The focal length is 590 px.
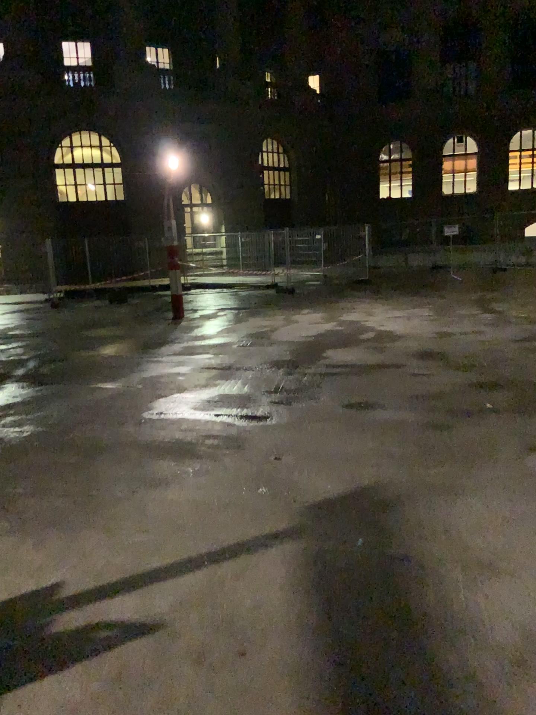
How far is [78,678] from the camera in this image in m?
1.80

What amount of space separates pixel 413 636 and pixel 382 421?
2.44 meters

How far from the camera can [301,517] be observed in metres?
2.79

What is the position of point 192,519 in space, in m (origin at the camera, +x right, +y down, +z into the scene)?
(-0.35, 0.80, 2.81)

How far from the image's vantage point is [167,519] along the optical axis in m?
2.83

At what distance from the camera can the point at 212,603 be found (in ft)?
7.00

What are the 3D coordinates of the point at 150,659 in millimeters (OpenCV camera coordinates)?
(-365, 971, 1868)

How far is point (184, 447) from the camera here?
154 inches

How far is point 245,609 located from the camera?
2.09m

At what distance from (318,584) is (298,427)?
2.05 m

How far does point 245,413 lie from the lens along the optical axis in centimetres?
468

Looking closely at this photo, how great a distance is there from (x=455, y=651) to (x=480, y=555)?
61 cm

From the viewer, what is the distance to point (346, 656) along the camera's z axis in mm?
1833

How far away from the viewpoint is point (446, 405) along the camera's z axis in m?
4.62

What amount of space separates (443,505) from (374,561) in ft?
2.10

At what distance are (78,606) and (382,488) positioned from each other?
1587 millimetres

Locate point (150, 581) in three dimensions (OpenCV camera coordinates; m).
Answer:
(-0.45, 0.89, 2.30)

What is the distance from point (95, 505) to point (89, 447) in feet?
3.27
